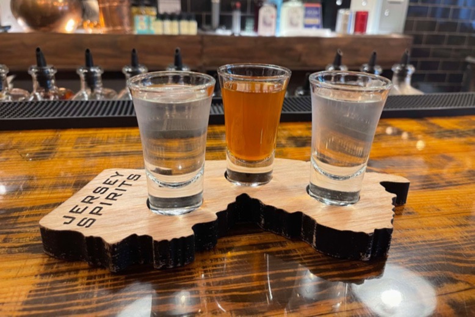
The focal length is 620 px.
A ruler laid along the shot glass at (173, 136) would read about 3.0 in.
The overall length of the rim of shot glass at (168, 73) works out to 1.9 in.
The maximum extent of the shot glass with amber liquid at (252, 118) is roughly 2.9 in.
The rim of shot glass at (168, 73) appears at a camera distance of 13.9 in.
